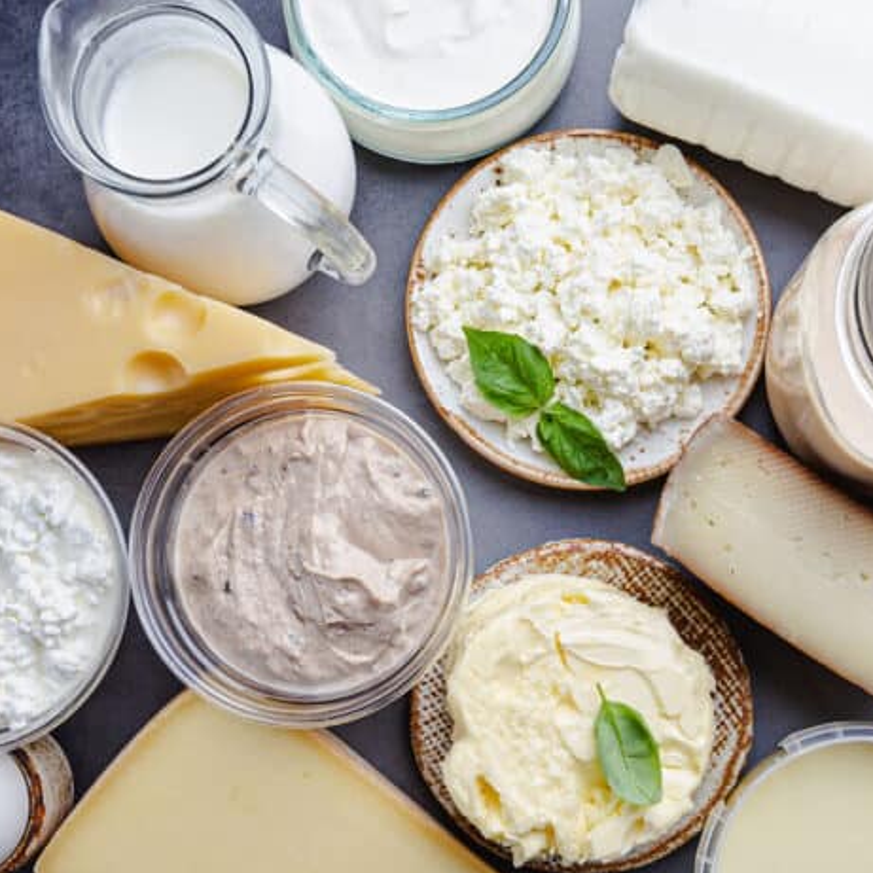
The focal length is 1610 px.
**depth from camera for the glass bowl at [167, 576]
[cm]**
roughly 52.2 centimetres

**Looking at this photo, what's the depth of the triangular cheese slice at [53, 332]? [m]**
roughly 0.532 metres

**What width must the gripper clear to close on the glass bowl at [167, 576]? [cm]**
roughly 10.7 centimetres

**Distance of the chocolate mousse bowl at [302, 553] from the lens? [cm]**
roughly 49.5 centimetres

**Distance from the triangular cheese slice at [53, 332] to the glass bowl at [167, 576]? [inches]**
roughly 3.5 inches

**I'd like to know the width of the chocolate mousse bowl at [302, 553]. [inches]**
roughly 4.2 inches

